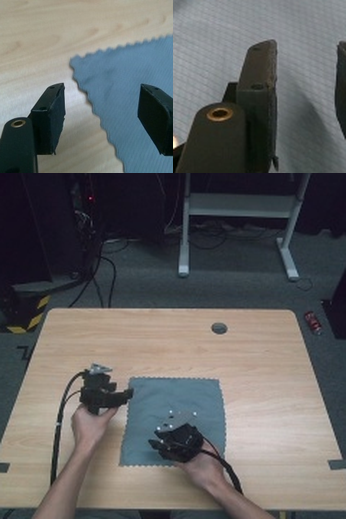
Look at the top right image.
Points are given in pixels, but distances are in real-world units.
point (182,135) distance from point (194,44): 0.04 m
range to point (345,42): 0.10 m
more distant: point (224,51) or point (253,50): point (224,51)
